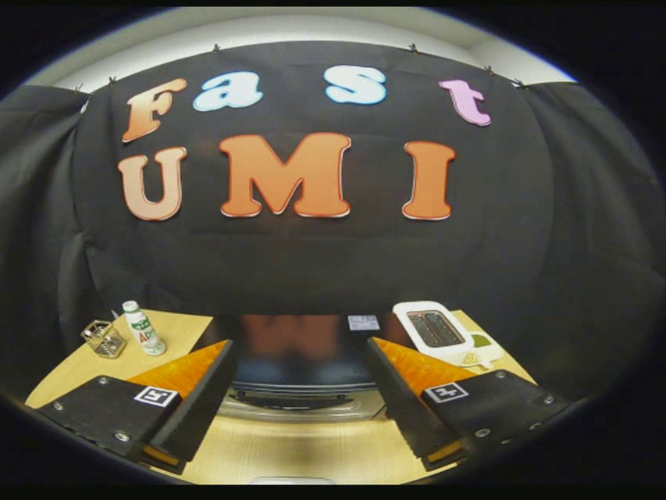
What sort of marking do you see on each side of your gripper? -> Each side has a square black-and-white fiducial marker.
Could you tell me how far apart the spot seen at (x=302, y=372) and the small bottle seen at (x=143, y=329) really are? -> 0.442 metres
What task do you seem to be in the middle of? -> No clear task is under way, as the gripper is empty and facing a table with a few items on it.
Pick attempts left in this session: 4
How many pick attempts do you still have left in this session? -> 4 pick attempts
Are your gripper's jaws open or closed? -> The jaws are open, with a wide gap between them.
